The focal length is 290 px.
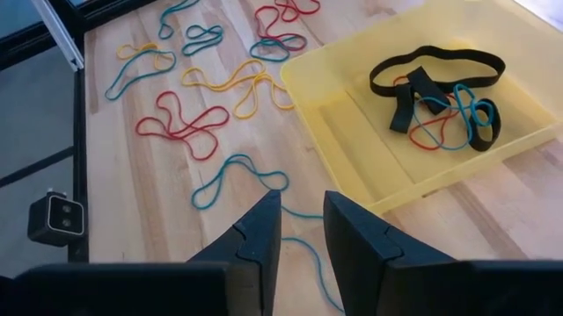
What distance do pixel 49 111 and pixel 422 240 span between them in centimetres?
151.4

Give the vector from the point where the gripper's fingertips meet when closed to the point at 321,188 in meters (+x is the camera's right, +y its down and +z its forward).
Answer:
(0.034, 0.016, 0.200)

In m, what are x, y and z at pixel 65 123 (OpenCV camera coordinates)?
(-0.908, -0.139, 1.196)

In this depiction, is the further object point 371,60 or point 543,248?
point 371,60

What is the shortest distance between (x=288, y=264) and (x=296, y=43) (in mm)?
310

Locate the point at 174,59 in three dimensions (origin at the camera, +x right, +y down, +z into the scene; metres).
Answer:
(-0.172, -0.158, 0.464)

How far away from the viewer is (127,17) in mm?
558

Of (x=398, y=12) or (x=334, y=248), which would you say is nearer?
(x=334, y=248)

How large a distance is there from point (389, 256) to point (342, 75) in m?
0.324

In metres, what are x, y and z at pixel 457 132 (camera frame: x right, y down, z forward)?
(0.189, -0.025, 0.303)

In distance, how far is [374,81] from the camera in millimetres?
357

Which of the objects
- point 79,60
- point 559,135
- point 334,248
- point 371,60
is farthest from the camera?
point 79,60

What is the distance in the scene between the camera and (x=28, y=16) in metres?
0.607

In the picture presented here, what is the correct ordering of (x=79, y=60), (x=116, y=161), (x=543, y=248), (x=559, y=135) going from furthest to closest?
(x=79, y=60) > (x=116, y=161) > (x=559, y=135) > (x=543, y=248)

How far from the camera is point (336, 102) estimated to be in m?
0.359

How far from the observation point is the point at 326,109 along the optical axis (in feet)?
1.170

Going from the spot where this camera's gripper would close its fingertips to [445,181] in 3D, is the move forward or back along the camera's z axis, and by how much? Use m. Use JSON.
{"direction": "forward", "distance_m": 0.148}

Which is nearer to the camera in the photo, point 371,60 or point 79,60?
point 371,60

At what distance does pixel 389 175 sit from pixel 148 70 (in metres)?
0.403

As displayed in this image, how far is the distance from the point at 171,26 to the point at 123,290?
22.31 inches

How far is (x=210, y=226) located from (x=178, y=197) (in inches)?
2.30

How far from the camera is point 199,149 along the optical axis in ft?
1.208

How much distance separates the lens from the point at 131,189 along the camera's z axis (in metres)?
0.361

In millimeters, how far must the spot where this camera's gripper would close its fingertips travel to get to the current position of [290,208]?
200

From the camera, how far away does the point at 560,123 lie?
241mm

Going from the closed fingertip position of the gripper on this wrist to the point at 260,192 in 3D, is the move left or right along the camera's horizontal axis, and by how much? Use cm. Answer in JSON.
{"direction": "left", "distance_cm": 3.3}

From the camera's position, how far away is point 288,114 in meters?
0.365
